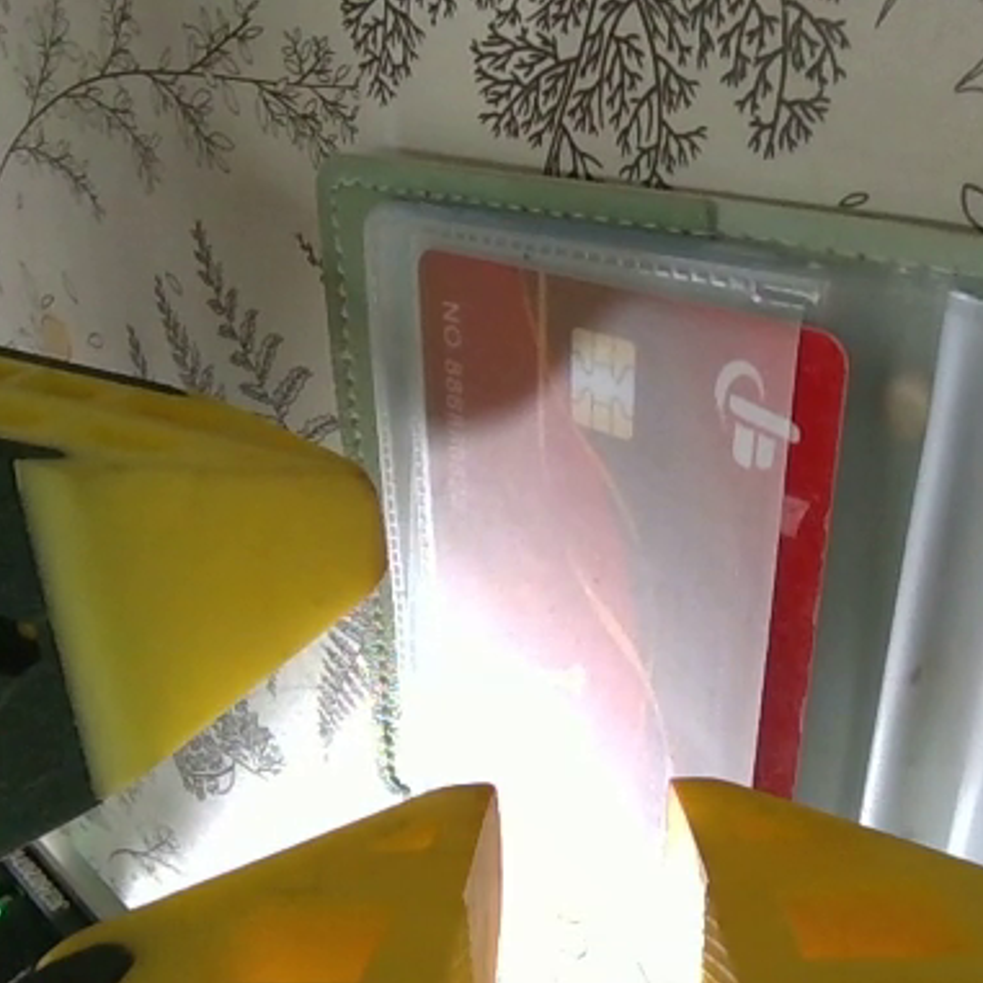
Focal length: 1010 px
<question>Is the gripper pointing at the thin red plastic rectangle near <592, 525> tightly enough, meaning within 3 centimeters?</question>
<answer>Yes.</answer>
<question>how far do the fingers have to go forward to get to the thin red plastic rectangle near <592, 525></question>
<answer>3.1 centimeters or so.</answer>
